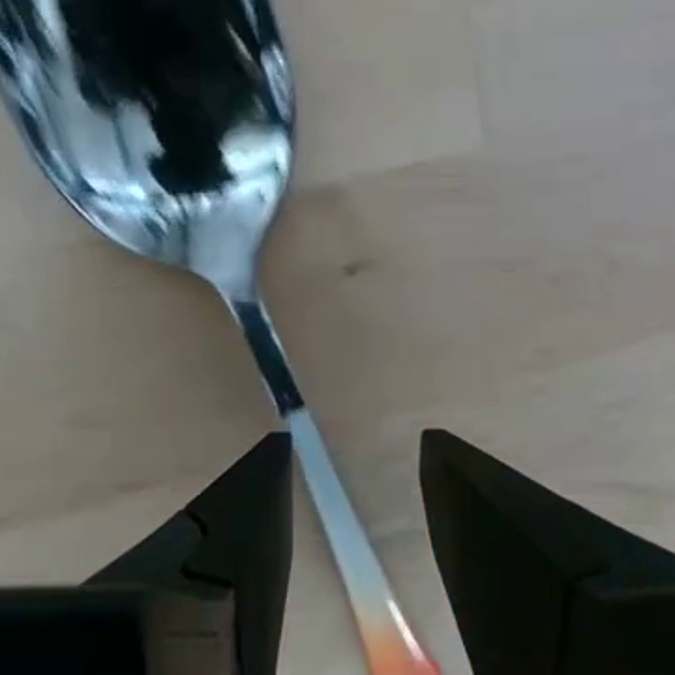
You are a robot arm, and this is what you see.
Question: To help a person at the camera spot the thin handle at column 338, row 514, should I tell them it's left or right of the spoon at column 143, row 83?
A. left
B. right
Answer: B

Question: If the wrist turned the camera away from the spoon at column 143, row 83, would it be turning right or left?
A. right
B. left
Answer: A

